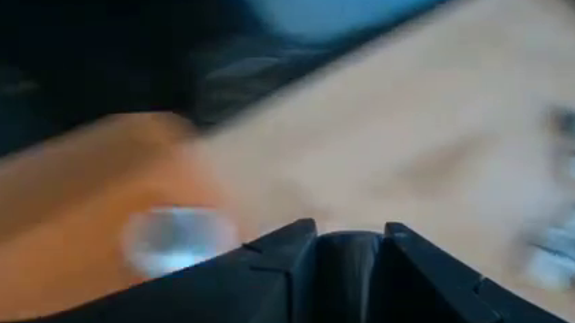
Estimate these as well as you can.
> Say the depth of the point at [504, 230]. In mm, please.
316
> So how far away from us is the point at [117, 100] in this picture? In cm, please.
30.9
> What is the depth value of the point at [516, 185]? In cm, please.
34.0
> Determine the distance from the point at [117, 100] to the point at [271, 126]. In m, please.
0.107
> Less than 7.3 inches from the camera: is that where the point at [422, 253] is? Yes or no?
Yes
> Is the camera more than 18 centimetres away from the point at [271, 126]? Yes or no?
Yes
